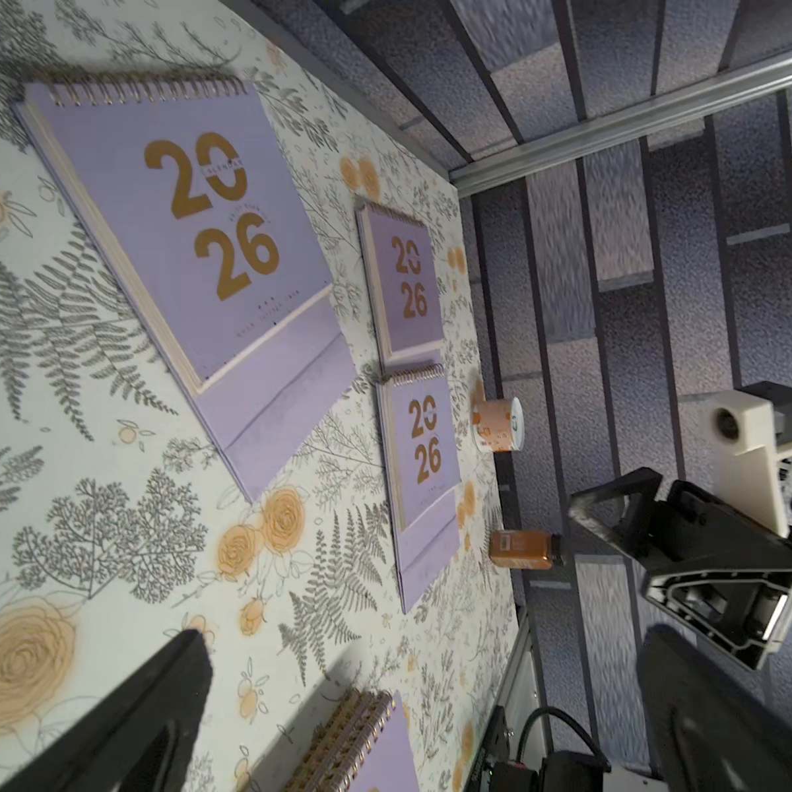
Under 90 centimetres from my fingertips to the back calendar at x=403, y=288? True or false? true
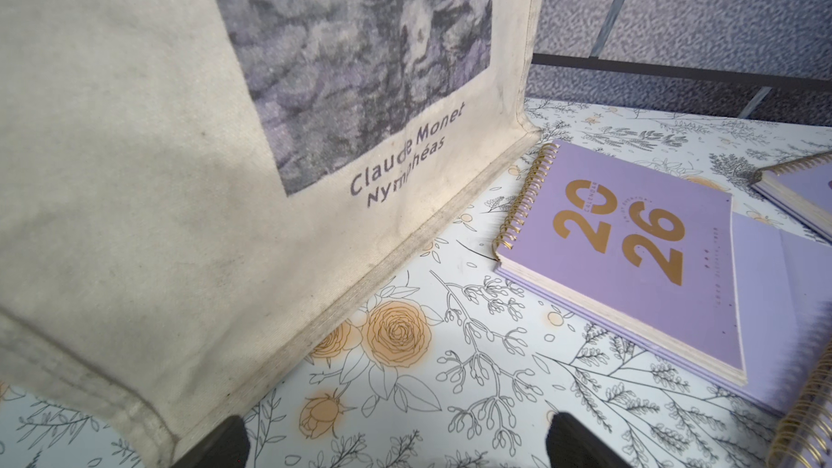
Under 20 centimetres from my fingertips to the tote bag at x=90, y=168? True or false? true
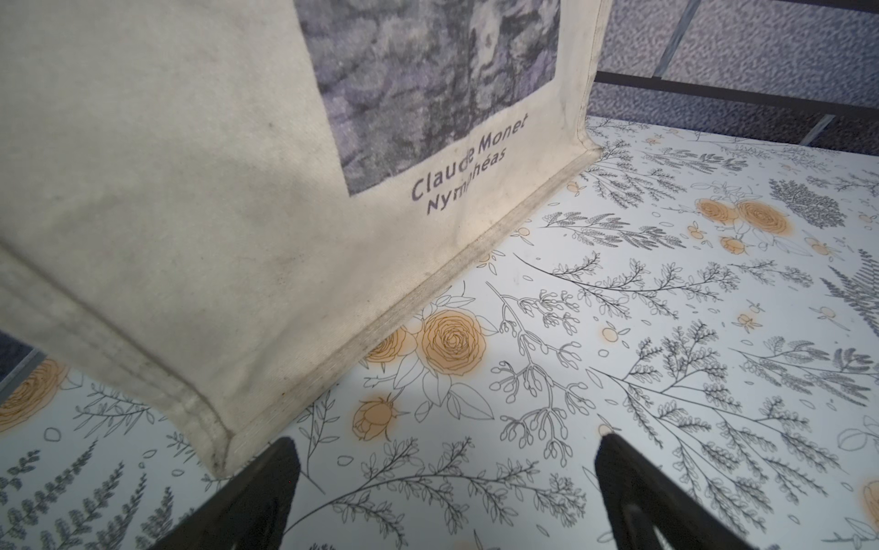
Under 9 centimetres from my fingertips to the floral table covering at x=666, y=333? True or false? false
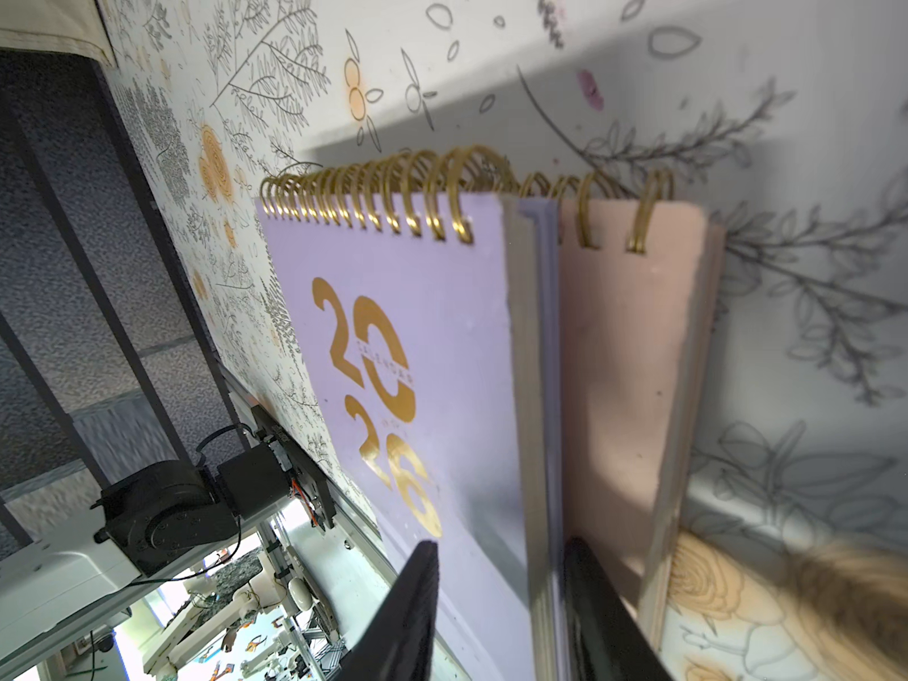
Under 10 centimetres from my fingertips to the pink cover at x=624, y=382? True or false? true
